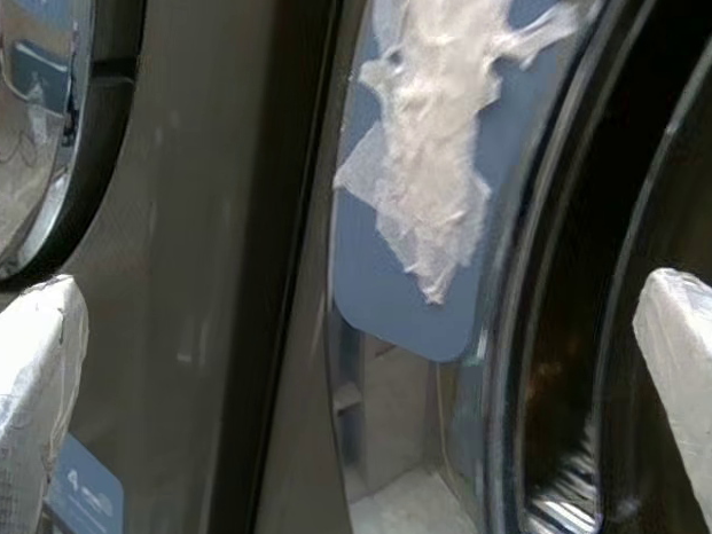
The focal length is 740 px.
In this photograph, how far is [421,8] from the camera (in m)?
0.160

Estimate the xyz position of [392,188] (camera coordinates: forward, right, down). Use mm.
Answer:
(174, 8, -18)

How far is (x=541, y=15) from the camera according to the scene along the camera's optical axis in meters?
0.142

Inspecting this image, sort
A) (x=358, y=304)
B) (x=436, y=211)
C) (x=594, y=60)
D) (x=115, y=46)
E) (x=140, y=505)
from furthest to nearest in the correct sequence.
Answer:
(x=140, y=505) → (x=115, y=46) → (x=358, y=304) → (x=436, y=211) → (x=594, y=60)

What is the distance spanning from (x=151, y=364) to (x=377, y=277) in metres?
0.254

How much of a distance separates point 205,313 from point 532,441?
0.244m

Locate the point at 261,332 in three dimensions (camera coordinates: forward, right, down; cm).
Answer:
(39.0, -5.1, 3.5)

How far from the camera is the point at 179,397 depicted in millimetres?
405

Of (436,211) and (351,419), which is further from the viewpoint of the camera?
(351,419)

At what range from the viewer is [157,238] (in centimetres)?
37.2

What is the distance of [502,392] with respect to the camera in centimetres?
16.4

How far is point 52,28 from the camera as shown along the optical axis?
365mm

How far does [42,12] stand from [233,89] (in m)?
0.114

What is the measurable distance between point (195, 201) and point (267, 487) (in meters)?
0.140

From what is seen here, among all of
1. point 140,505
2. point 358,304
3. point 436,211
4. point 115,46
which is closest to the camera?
point 436,211

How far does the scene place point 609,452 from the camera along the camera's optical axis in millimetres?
172

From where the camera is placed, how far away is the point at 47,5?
0.360 meters

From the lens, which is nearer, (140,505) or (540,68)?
(540,68)

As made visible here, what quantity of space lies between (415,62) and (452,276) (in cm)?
4.6

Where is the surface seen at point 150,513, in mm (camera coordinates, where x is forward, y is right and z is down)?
(448, -129, 154)

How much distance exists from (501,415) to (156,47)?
253mm

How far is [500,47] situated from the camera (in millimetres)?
149

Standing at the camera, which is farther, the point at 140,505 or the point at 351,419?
the point at 140,505
